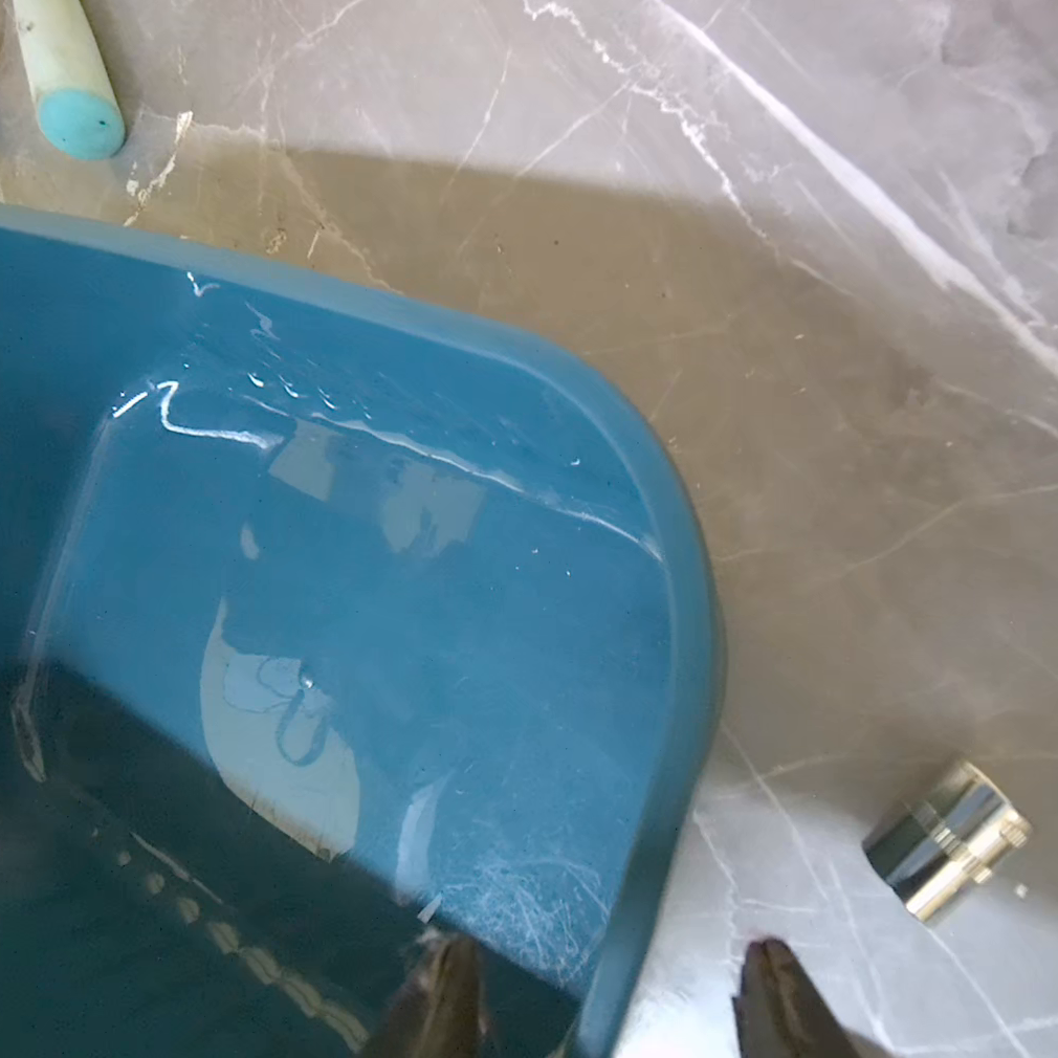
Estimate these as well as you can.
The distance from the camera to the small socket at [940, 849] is 0.13 m.
